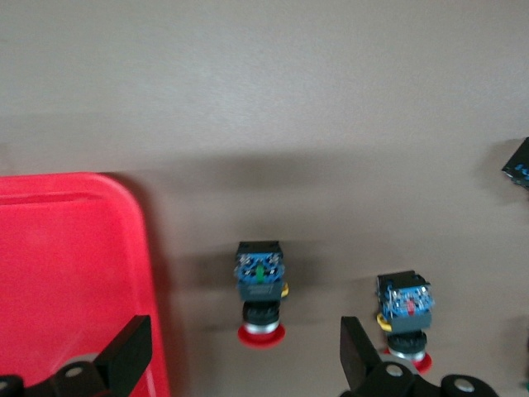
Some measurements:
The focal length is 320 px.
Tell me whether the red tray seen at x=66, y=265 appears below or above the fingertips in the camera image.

Above

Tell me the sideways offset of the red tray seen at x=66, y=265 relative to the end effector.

14.9 cm to the left

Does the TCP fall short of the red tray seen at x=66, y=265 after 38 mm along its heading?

Yes

